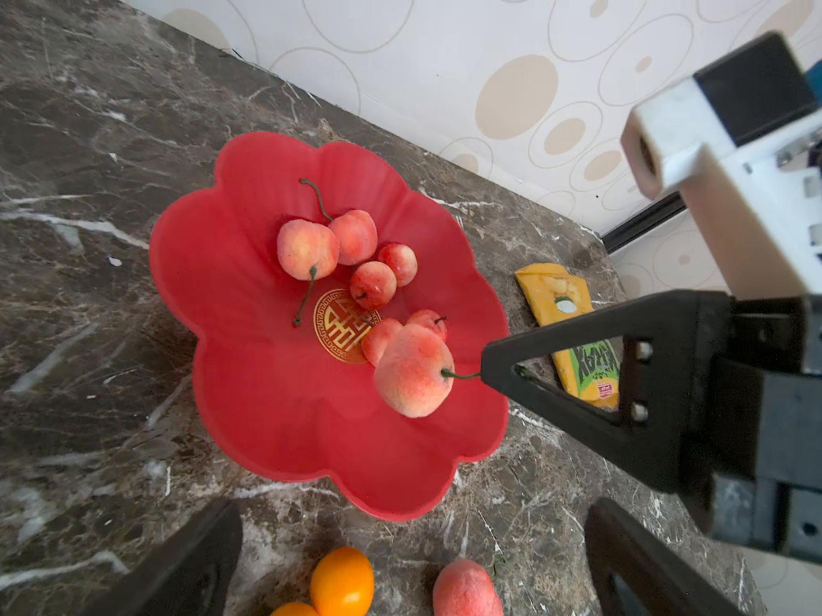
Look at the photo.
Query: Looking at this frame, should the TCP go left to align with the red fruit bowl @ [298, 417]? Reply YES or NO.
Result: YES.
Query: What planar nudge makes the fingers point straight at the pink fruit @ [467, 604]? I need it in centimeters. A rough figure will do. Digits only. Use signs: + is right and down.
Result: +3, +15
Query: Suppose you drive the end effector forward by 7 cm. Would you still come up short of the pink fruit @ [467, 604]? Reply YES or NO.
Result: NO.
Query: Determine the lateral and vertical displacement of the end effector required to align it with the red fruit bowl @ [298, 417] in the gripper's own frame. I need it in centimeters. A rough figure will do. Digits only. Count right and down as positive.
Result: -7, +6
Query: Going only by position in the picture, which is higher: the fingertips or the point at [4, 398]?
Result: The point at [4, 398].
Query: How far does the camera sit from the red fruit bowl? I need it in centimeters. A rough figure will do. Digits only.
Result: 21
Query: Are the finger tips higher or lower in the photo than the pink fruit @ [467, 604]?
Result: Higher.
